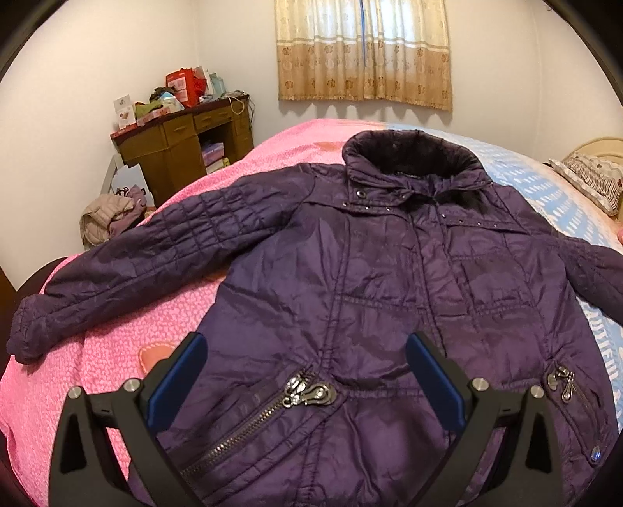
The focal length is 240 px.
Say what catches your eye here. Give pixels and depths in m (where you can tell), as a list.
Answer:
- zip pocket (308, 394): 0.114 m
- pillow (592, 179)
- cluttered wooden desk (183, 140): 1.165 m
- dark purple quilted jacket (389, 273): 0.186 m
- pink blanket (97, 370)

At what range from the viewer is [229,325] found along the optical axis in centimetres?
15.7

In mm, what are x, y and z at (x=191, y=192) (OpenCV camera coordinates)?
(-206, -134, 382)

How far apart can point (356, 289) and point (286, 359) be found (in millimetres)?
73

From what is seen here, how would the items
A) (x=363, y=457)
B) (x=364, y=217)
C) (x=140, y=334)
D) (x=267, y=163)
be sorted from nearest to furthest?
(x=363, y=457)
(x=140, y=334)
(x=364, y=217)
(x=267, y=163)

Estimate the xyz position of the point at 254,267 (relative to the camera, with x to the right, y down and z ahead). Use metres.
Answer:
(-0.042, 0.001, 0.195)

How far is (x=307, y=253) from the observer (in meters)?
0.195

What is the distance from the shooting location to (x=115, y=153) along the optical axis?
1078mm

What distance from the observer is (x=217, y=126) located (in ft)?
5.097

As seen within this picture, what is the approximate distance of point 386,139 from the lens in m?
0.319

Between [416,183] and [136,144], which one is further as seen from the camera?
[136,144]

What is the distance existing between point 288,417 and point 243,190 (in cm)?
21.9

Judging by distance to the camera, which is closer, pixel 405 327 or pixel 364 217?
pixel 405 327

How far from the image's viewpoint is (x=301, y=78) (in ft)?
4.705

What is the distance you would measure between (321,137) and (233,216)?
1.920ft

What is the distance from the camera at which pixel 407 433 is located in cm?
9.1

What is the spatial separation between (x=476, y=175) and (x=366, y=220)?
0.635 ft

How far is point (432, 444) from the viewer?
0.083 metres
